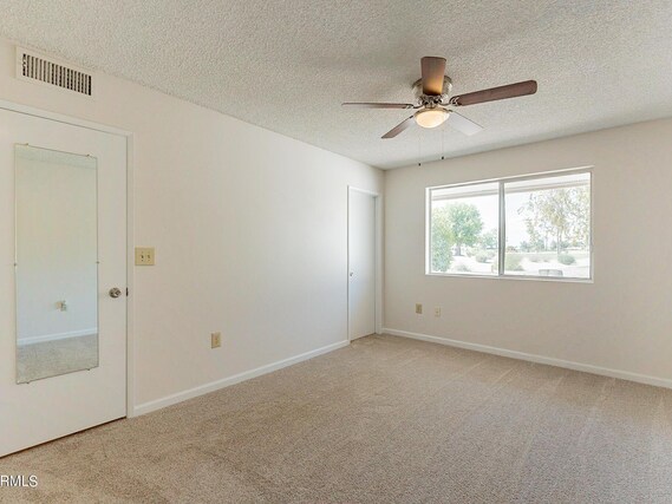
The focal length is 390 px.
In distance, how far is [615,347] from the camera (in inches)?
146

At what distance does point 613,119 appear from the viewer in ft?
11.5

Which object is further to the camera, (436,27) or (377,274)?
(377,274)

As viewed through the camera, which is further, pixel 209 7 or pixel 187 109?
pixel 187 109

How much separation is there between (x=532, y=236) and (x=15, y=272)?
454 cm

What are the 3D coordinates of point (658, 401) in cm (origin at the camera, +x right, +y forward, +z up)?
(258, 315, -120)

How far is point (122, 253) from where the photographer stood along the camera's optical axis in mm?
2789

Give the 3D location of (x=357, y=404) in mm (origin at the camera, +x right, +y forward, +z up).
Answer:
(166, 3067, -1200)

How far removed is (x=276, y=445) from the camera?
8.09 feet

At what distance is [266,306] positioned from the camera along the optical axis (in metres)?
3.80

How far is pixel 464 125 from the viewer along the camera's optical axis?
2812mm

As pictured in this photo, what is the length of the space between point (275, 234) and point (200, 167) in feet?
3.28

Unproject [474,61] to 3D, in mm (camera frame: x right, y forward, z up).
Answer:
(892, 2531, 1228)

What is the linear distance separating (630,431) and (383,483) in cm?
182

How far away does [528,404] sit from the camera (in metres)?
3.08

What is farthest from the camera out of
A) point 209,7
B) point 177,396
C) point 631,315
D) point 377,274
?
point 377,274

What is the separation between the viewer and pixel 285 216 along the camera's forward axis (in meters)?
3.99

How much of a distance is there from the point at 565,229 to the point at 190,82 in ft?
12.4

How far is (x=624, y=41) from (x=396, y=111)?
1.53 m

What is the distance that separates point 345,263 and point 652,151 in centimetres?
318

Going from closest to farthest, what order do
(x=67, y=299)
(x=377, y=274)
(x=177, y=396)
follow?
(x=67, y=299) → (x=177, y=396) → (x=377, y=274)

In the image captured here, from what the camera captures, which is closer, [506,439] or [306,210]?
[506,439]

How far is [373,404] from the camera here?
10.1 ft
